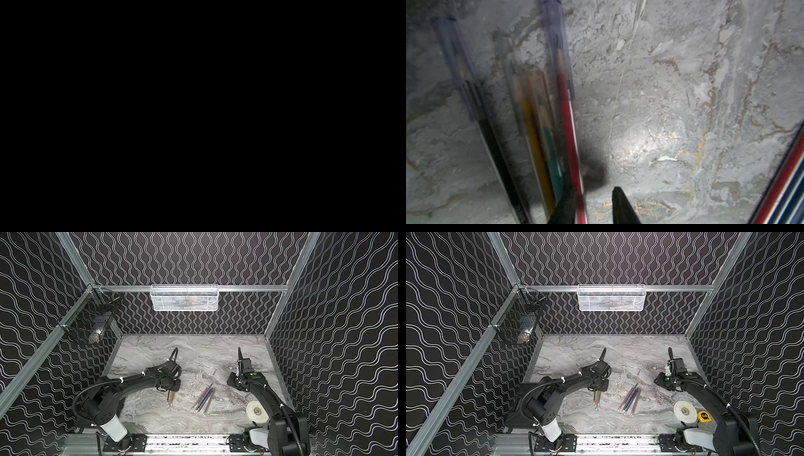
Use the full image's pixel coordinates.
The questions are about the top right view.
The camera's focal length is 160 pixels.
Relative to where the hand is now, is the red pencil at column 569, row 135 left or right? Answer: Left.
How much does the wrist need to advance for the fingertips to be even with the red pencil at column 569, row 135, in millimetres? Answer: About 15 millimetres, forward only.
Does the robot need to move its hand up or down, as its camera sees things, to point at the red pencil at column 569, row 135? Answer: Nudge it up.
